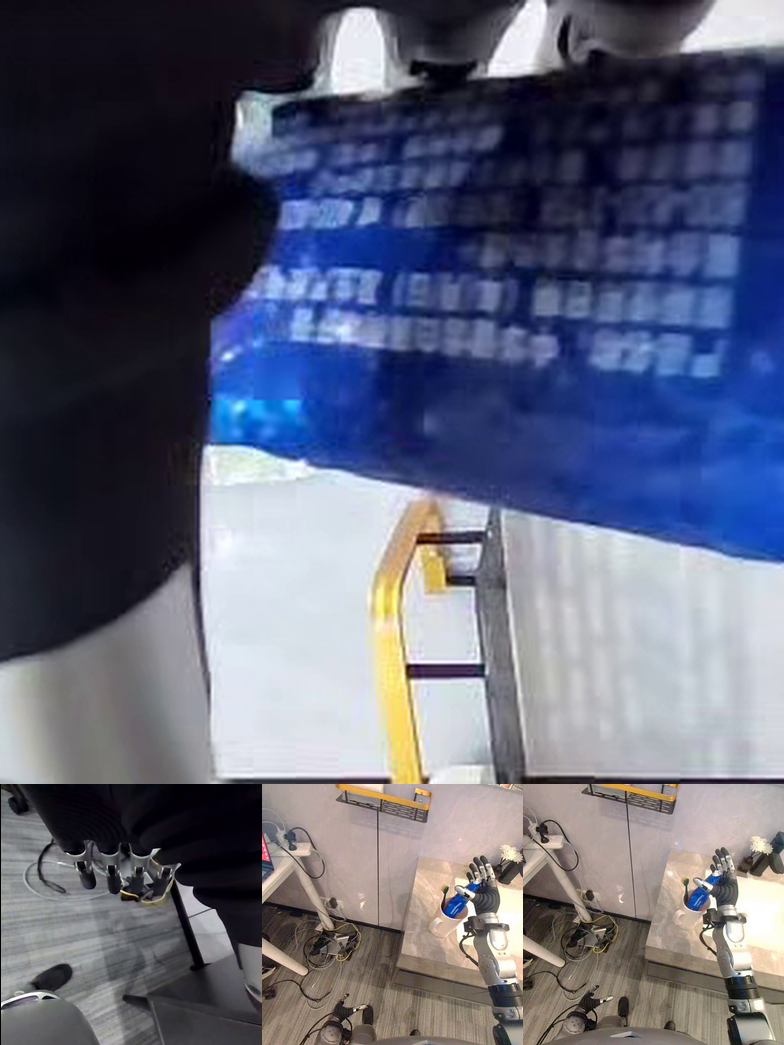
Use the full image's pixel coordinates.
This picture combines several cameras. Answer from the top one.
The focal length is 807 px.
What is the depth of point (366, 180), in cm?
10.0
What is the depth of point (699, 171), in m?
0.081
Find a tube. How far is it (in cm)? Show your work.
Position in the image: (684, 294)
Edges: (699, 546), (716, 52)
Size in pixels = sqrt((716 - 699)**2 + (546 - 52)**2) = 494 px
True size ~ 5.1 cm
Distance from the camera = focal length * true size / size in pixels = 807 * 5.1 / 494 = 8.3 cm
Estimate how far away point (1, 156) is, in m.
0.047
